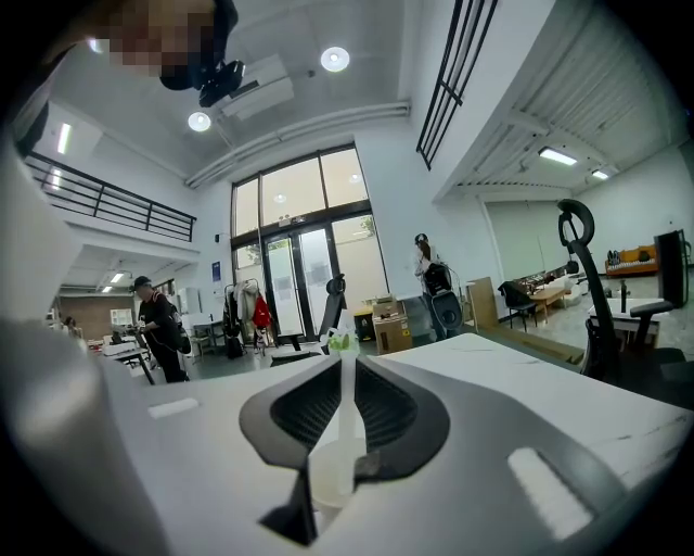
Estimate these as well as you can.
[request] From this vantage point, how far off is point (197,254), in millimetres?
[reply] Depth: 3380 millimetres.
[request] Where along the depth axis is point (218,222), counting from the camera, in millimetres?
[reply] Around 3363 millimetres.
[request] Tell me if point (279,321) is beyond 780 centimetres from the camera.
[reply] Nope
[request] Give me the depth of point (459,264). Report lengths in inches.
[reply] The depth is 103.9 inches.
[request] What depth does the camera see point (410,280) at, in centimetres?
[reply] Somewhere near 279.0 centimetres.
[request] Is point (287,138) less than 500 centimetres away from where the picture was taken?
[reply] Yep
